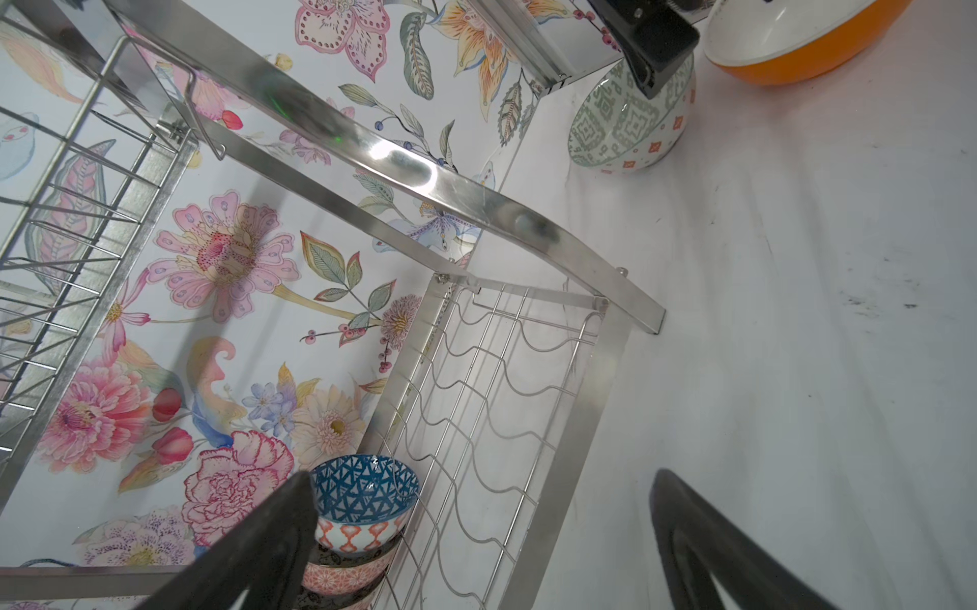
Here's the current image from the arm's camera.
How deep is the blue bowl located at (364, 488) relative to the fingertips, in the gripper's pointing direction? roughly 18.2 cm
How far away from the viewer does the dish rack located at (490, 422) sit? roughly 35.6 cm
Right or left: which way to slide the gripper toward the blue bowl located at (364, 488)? left
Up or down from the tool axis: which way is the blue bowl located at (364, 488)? down
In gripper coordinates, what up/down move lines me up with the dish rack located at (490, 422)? down by 18.1 cm
